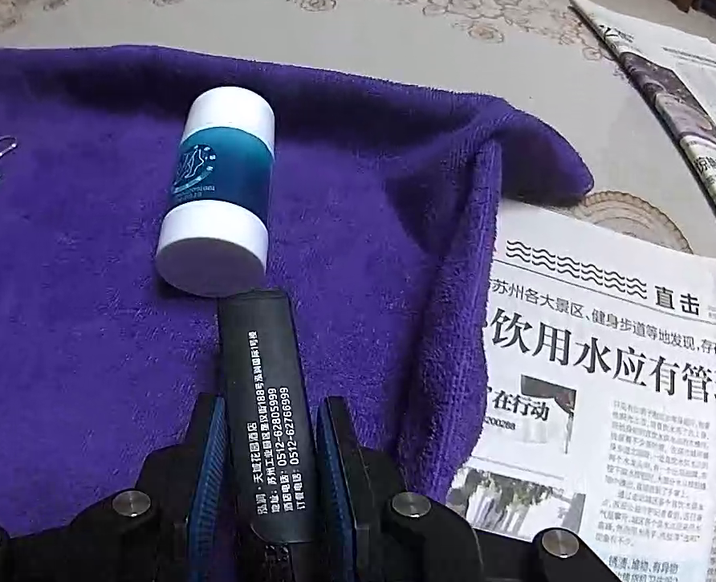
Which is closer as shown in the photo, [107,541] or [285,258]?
[107,541]

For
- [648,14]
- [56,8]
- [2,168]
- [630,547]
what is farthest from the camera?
[648,14]

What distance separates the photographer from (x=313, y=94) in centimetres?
18.7

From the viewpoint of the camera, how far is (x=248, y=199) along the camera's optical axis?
151 millimetres

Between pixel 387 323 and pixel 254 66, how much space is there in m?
0.117

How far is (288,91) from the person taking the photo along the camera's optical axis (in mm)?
187

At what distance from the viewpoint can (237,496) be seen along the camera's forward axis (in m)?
0.106

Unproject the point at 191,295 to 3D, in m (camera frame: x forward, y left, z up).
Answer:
(0.165, 0.058, -0.001)

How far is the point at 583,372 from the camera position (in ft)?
0.547

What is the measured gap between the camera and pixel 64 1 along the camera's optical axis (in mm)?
305

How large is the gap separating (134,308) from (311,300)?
6.3 cm

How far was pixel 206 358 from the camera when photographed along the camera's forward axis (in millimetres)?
154

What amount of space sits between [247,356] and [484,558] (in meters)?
0.077

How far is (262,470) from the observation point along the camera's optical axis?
0.351ft

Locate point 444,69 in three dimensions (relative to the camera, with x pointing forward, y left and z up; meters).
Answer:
(0.256, -0.052, 0.123)

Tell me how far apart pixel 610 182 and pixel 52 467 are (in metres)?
0.264

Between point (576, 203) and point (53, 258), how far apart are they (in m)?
0.226

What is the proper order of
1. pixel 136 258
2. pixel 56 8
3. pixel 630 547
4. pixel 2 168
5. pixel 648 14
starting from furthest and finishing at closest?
pixel 648 14 → pixel 56 8 → pixel 2 168 → pixel 136 258 → pixel 630 547

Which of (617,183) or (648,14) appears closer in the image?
(617,183)

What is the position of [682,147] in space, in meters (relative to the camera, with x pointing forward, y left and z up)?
(0.241, -0.198, 0.082)

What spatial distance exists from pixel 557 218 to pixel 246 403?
156 mm

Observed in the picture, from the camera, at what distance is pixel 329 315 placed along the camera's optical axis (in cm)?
16.5

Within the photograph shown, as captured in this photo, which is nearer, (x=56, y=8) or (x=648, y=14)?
(x=56, y=8)
